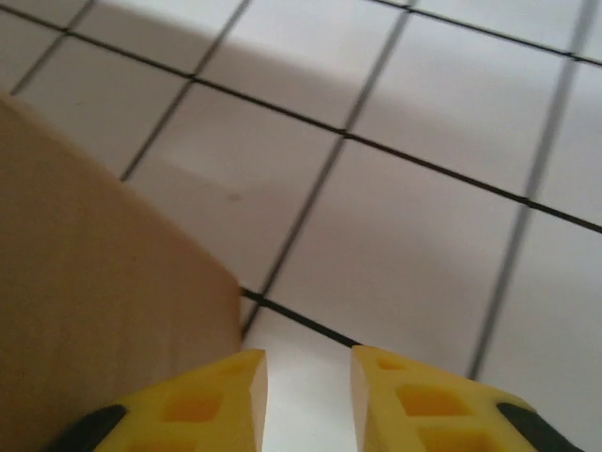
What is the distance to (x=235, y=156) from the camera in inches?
8.02

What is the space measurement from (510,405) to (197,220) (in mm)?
162

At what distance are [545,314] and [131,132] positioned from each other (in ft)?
0.77

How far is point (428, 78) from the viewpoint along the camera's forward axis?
8.39 inches

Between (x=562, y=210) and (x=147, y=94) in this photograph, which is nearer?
(x=562, y=210)

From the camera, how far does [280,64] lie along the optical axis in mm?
223

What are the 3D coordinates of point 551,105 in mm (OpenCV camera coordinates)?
(138, -68, 202)

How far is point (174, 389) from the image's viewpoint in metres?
0.07

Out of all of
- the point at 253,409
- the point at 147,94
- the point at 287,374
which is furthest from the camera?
the point at 147,94

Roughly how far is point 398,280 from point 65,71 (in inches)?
9.36

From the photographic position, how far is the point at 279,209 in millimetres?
192

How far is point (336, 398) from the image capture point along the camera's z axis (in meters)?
0.16

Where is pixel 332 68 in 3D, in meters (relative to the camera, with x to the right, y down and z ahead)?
(0.019, -0.096, 0.220)

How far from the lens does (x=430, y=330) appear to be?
16.8 cm

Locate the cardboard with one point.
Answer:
(94,282)

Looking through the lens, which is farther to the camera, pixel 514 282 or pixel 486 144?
pixel 486 144

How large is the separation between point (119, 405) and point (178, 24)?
24.5 centimetres

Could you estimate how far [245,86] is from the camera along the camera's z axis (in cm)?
21.9
